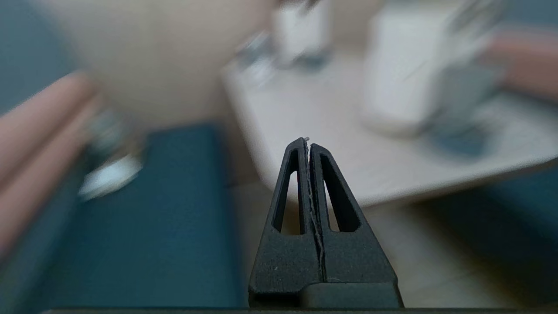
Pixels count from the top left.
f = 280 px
What distance is pixel column 355, row 136 from the camera at? Say it as you would aloud.
=> six hundred forty millimetres
What's the depth to pixel column 336, row 20? Say it as you would aloud.
=> one thousand four hundred ninety-seven millimetres
I'd like the distance from the camera to pixel column 165, row 160. Say it as you would aloud.
=> one thousand one hundred seventy-five millimetres
What's the distance to pixel column 213, row 98 from the camera position? Say it as you would aloud.
=> one thousand five hundred five millimetres
